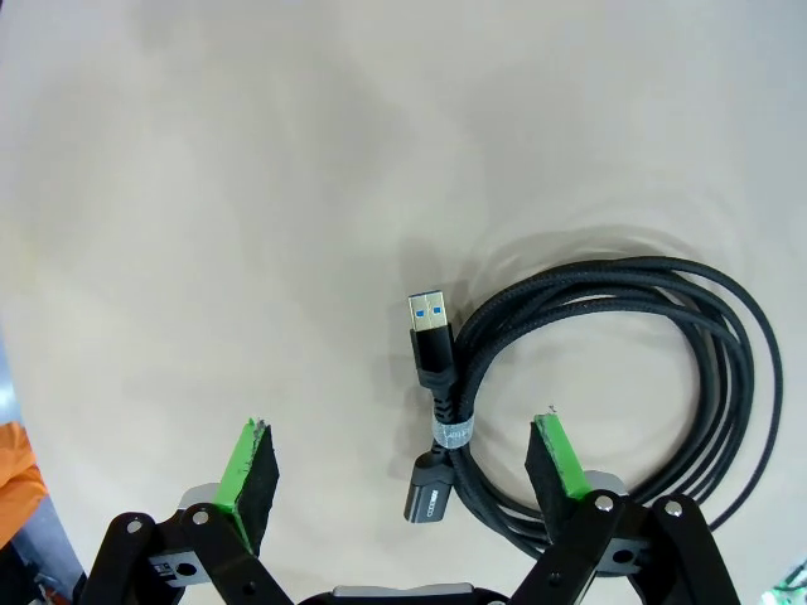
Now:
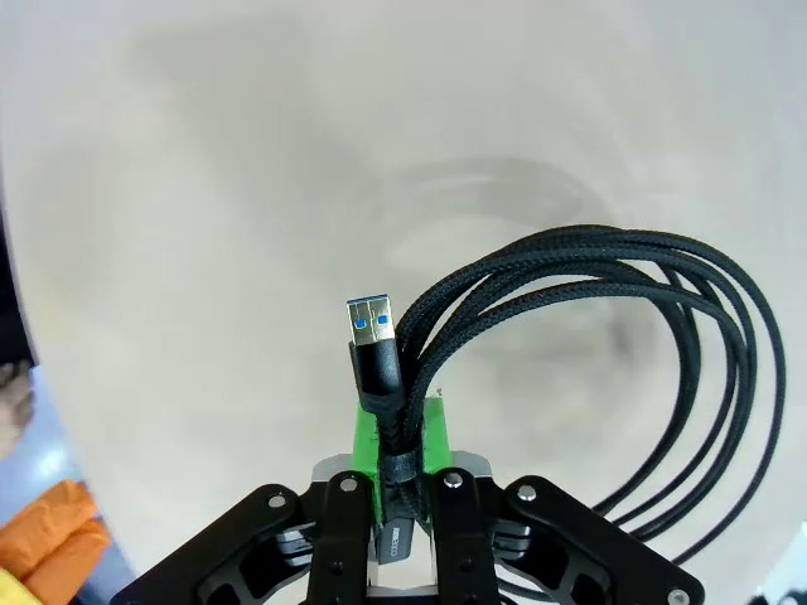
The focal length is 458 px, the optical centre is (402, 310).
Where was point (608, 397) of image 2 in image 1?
[625, 444]
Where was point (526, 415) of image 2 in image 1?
hidden
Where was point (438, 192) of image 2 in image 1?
[499, 192]
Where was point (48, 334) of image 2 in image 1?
[8, 280]
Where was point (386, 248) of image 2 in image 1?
[425, 247]
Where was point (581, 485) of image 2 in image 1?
hidden
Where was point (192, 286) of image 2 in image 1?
[182, 252]
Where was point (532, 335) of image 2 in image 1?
[565, 370]
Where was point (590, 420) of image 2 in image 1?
[602, 464]
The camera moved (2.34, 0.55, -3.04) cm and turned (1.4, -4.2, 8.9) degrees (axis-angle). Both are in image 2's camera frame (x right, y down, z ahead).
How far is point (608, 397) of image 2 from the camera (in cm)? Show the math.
Match in image 1: (625, 444)
Lens distortion: too large to triangulate
Depth by eye: about 21.1 cm
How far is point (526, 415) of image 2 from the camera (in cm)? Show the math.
Match in image 1: hidden, so can't triangulate
Depth by eye: about 21.9 cm
